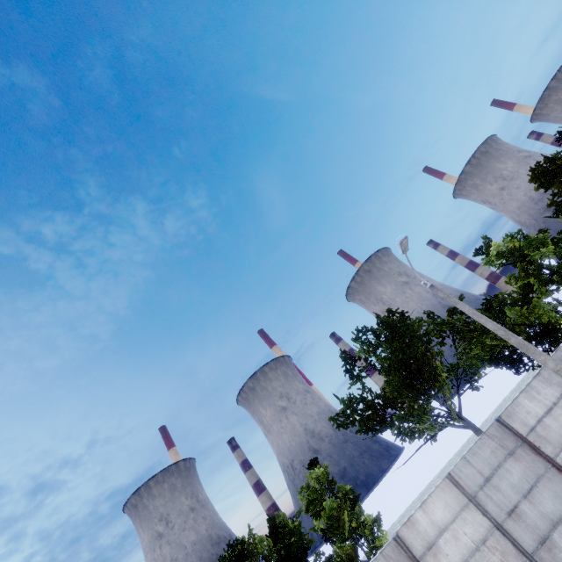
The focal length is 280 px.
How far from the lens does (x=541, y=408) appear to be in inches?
412

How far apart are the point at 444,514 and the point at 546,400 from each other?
5644 mm

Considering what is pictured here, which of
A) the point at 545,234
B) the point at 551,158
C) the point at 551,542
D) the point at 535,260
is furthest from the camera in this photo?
the point at 551,158

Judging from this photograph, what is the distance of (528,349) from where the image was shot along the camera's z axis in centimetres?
1025

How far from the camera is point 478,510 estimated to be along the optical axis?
9.90 meters

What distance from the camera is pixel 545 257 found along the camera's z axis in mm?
14320

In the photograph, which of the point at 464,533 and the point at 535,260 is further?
the point at 535,260

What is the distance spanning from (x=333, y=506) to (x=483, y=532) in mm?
7825

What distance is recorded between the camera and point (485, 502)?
993 cm

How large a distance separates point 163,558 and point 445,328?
106203 millimetres

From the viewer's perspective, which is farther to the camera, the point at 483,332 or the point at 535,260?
the point at 483,332

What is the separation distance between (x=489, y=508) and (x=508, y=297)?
467 inches

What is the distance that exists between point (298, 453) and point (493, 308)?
76.1 metres

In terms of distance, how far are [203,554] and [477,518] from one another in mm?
99700

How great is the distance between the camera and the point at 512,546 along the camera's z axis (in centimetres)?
928

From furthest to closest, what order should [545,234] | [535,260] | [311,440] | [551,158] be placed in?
[311,440]
[551,158]
[535,260]
[545,234]

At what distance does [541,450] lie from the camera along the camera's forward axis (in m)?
9.98

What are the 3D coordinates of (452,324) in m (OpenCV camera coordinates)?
(8.64, 2.19, 14.15)

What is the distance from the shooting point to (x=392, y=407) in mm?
16359

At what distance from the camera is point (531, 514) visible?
9453 millimetres

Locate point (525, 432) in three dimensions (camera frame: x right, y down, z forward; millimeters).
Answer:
(9002, 5576, 10344)

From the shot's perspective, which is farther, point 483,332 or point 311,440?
point 311,440

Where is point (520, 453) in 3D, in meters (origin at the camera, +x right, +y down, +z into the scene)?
(8.66, 6.25, 10.17)
